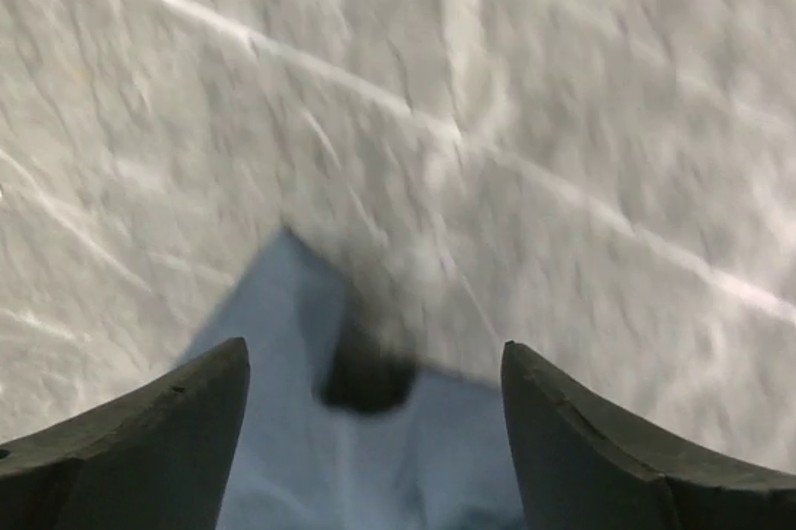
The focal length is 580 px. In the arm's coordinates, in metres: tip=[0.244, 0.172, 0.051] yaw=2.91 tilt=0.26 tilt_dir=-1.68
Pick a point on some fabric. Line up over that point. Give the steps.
Fabric: at (378, 524)
Going straight down, the gripper lands at: (380, 264)
Gap right in the picture ≈ -0.004 m
Gap up in the picture ≈ -0.124 m
Picture right, in the arm's axes = (cos(yaw), sin(yaw)) = (cos(2.91), sin(2.91)) = (-0.973, 0.230)
Picture up, in the arm's axes = (-sin(yaw), cos(yaw)) = (-0.230, -0.973)
Move = gap right × picture right + gap up × picture up = -0.004 × (-0.973, 0.230) + (-0.124) × (-0.230, -0.973) = (0.032, 0.120) m
New position = tip + move = (0.244, 0.172) + (0.032, 0.120) = (0.276, 0.292) m
Distance to move = √(0.032² + 0.120²) = 0.124 m
Already lined up (within 0.02 m)? 0.124 ≥ 0.02, so no
